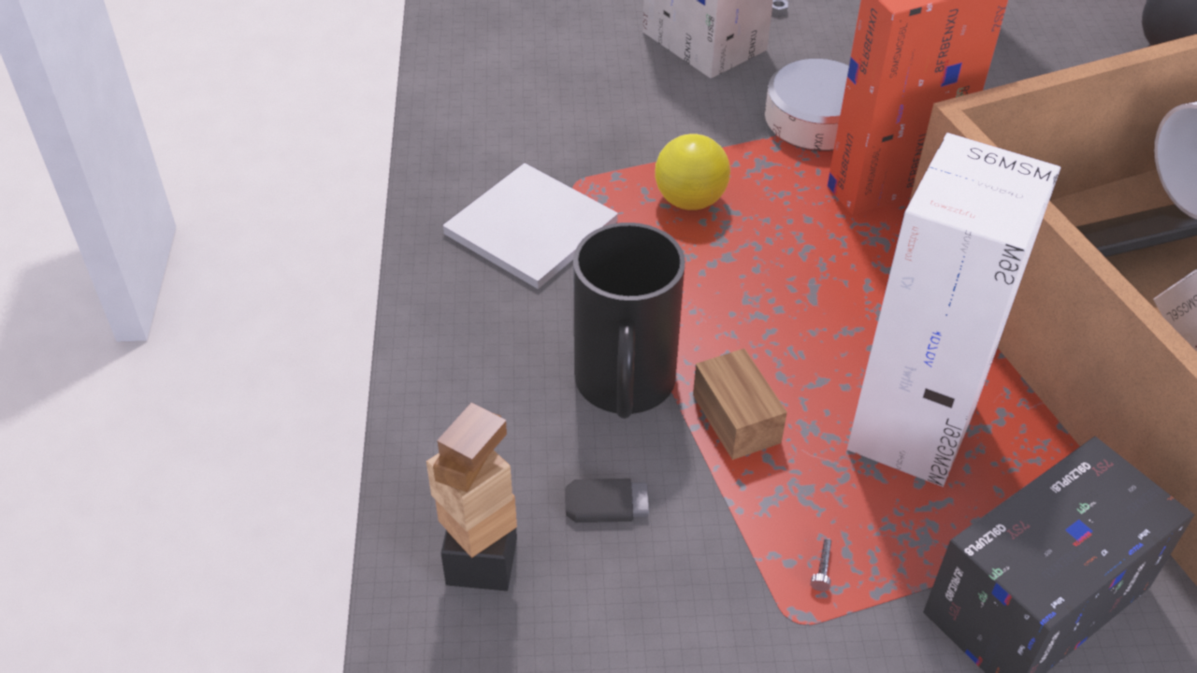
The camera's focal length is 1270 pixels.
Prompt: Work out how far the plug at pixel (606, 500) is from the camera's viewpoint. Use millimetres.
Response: The distance between the lens and the plug at pixel (606, 500) is 778 millimetres.

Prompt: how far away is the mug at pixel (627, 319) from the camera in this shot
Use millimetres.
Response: From the lens, the mug at pixel (627, 319) is about 767 millimetres away.

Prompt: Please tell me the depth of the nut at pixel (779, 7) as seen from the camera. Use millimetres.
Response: The distance from the camera to the nut at pixel (779, 7) is 1147 millimetres.

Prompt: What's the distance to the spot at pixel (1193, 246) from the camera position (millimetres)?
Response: The distance from the camera to the spot at pixel (1193, 246) is 945 millimetres.

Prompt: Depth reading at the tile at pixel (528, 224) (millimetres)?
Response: The tile at pixel (528, 224) appears at a camera distance of 947 millimetres.

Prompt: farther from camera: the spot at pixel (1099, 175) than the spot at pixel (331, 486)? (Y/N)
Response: N

